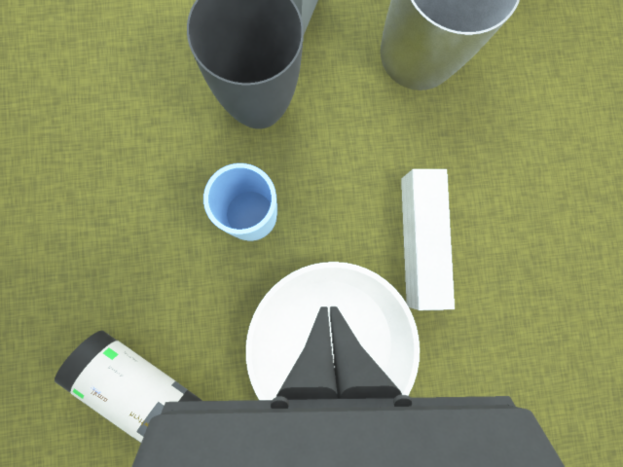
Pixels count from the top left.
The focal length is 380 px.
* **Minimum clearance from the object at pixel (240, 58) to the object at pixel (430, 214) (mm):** 117
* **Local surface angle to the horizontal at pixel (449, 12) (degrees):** 83
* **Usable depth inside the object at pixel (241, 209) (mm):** 73
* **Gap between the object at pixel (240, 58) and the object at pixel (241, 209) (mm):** 43
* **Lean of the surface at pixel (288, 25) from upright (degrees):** 2
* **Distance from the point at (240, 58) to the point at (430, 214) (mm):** 211
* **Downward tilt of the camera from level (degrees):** 83
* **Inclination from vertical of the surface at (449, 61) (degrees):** 3
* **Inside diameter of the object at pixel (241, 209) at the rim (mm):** 44
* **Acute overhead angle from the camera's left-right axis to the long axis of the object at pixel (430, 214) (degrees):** 89
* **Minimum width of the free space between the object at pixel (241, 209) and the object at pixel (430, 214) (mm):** 116
